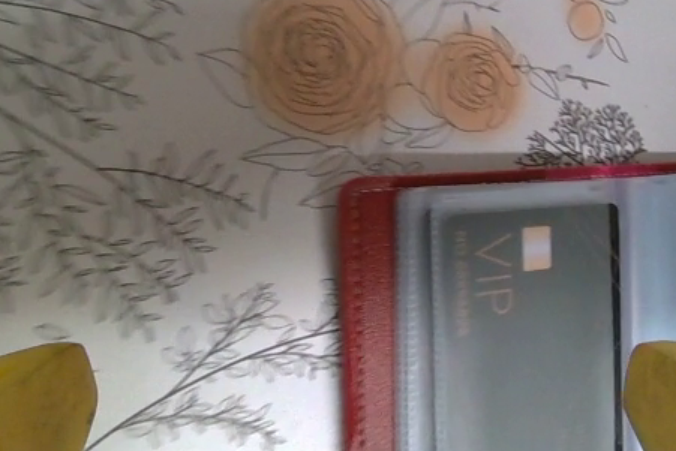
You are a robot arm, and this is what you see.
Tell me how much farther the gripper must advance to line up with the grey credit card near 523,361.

4.5 cm more.

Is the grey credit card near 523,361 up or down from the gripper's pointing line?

Move down.

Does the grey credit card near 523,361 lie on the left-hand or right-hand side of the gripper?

Should be right.

